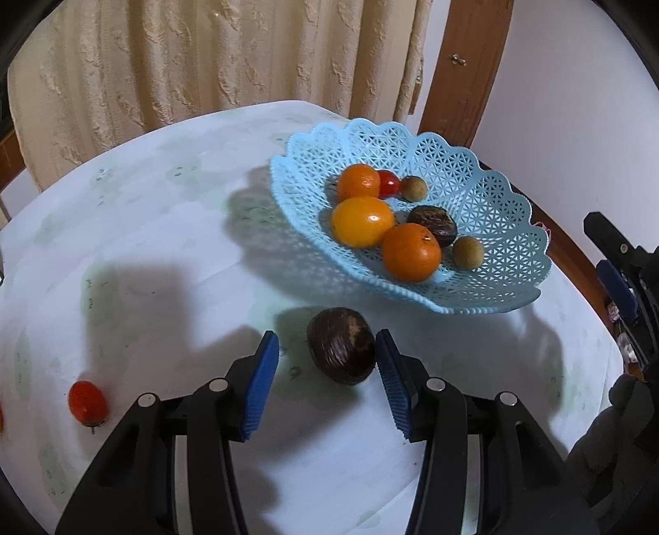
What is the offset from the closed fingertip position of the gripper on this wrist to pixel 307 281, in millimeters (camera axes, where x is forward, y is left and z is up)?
(34, 13, 28)

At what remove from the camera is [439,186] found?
9.00 inches

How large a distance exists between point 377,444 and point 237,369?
0.082m

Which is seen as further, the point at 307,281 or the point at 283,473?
the point at 307,281

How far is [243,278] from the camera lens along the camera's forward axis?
0.161m

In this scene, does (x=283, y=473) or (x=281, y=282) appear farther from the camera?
(x=281, y=282)

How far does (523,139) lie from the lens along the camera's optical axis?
1.415 metres

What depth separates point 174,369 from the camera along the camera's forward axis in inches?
4.64

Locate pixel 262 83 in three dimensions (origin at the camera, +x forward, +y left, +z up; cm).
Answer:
(54.8, 18.1, 52.5)

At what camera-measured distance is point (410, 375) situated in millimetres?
82

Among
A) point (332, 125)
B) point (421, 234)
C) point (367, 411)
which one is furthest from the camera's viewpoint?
point (332, 125)

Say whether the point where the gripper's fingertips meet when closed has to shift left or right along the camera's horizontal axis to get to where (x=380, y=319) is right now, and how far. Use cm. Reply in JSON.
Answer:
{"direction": "right", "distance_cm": 3.3}

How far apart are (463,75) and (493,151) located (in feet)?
2.974

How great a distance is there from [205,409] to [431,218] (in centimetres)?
18.0

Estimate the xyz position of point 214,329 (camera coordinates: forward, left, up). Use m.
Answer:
(0.137, 0.066, -0.034)

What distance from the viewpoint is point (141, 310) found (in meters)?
0.136

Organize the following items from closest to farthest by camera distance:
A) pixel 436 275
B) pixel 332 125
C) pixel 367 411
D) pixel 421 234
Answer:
1. pixel 367 411
2. pixel 421 234
3. pixel 436 275
4. pixel 332 125

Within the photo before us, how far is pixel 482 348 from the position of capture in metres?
0.143

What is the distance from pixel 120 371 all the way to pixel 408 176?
27.6cm

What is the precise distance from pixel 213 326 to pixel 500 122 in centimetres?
245.7

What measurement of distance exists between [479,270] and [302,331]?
14.1cm

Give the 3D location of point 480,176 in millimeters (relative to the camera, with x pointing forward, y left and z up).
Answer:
(206, -152, 94)

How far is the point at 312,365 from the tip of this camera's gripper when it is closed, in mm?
18

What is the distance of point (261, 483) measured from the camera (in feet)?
0.290

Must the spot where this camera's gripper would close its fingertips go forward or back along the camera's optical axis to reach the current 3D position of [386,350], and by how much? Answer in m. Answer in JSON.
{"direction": "back", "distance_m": 0.028}

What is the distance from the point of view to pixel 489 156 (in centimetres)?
176.9

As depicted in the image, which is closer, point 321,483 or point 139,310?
point 321,483
